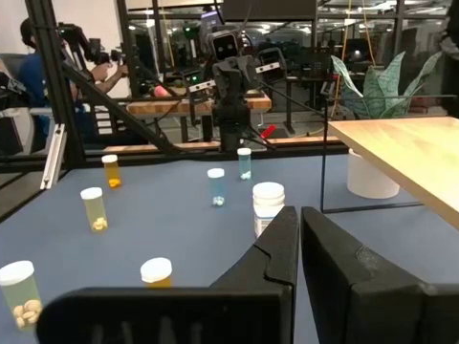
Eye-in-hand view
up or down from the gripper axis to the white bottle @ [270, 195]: Down
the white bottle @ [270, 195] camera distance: 0.379 metres
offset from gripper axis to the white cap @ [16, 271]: 0.248 metres to the left and 0.131 metres down
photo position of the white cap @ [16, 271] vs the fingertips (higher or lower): Lower
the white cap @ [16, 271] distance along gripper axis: 0.134 metres
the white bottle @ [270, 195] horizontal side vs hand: Left
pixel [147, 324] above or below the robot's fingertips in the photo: Below
